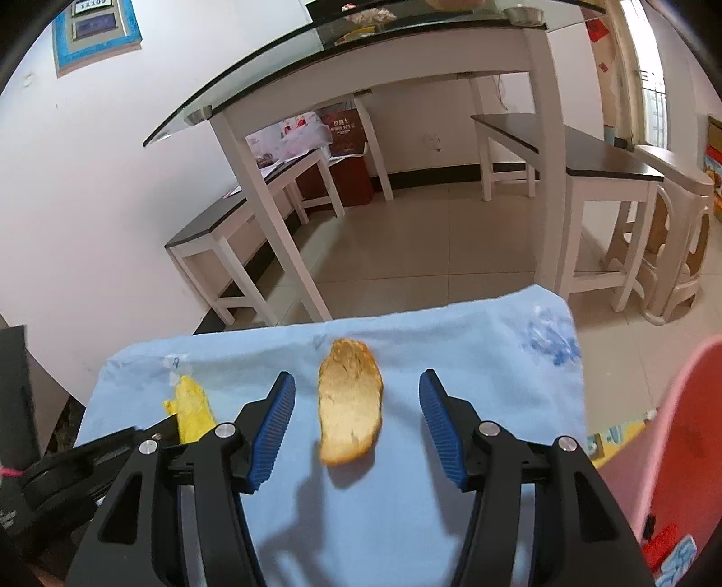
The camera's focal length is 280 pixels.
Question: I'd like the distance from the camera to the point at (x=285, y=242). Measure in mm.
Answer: It's roughly 630 millimetres from the lens.

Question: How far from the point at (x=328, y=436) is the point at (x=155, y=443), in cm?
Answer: Approximately 8.6 centimetres.

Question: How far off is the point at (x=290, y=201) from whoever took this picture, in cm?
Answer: 157.8 centimetres, roughly.

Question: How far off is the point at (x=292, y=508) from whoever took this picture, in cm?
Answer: The camera is 12.0 centimetres from the point at (x=292, y=508).

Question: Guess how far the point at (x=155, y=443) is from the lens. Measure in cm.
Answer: About 6.2 centimetres from the camera.

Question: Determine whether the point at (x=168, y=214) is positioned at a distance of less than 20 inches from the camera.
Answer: No.

